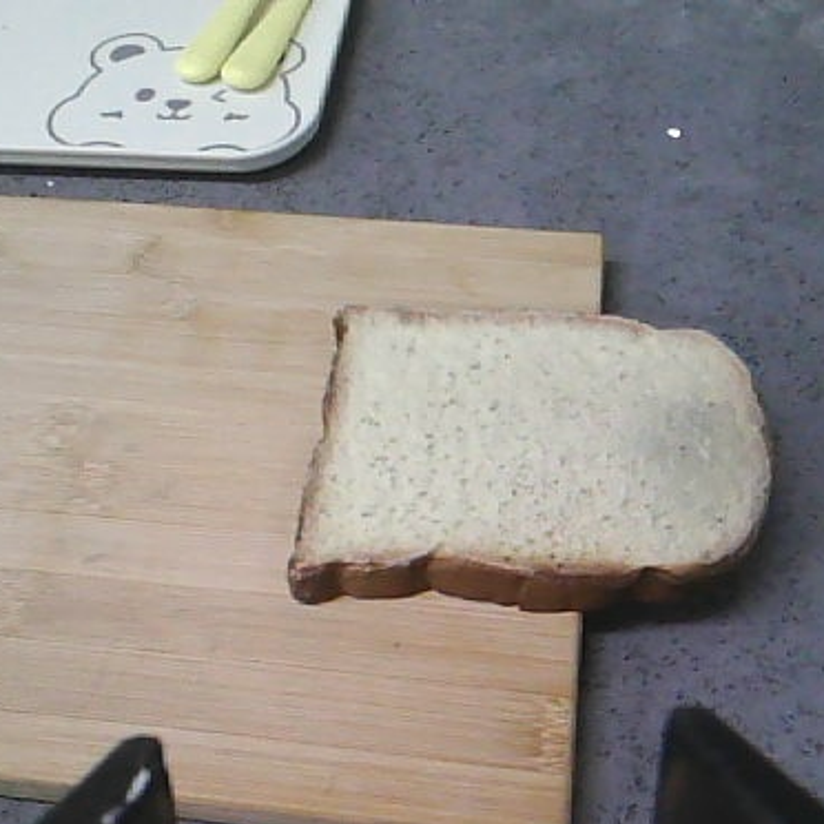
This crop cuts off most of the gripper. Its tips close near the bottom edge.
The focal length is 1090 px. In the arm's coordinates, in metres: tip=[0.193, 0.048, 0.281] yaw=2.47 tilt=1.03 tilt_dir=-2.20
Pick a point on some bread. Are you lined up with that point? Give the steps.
Bread: at (526, 459)
Spot straight below the gripper: below the picture
Error right in the picture ≈ 0.023 m
Error up in the picture ≈ 0.169 m
Picture right, in the arm's axes = (cos(yaw), sin(yaw)) = (cos(2.47), sin(2.47)) = (-0.783, 0.622)
Picture up, in the arm's axes = (-sin(yaw), cos(yaw)) = (-0.622, -0.783)
Move = error right × picture right + error up × picture up = 0.023 × (-0.783, 0.622) + 0.169 × (-0.622, -0.783) = (-0.123, -0.118) m
Goal = tip + move = (0.193, 0.048) + (-0.123, -0.118) = (0.070, -0.070) m
Distance to move = √((-0.123)² + (-0.118)²) = 0.170 m
Lined up (within 0.02 m)? 0.170 ≥ 0.02, so no
